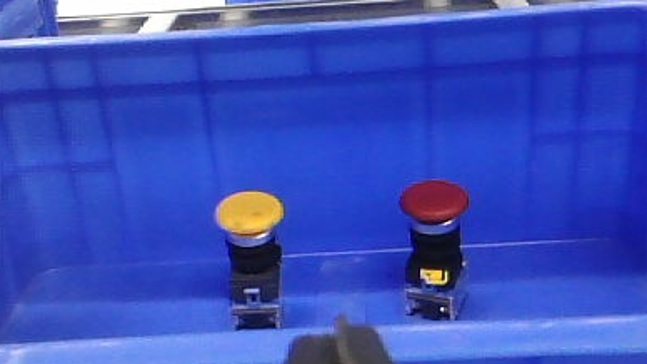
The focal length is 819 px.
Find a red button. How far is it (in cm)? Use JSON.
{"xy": [434, 200], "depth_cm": 46.4}
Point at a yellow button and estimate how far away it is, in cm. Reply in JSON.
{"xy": [251, 214], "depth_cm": 46.5}
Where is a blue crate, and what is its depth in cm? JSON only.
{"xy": [44, 363], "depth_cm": 21.5}
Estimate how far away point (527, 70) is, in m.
0.505
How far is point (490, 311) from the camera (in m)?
0.492
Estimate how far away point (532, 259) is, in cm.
53.8
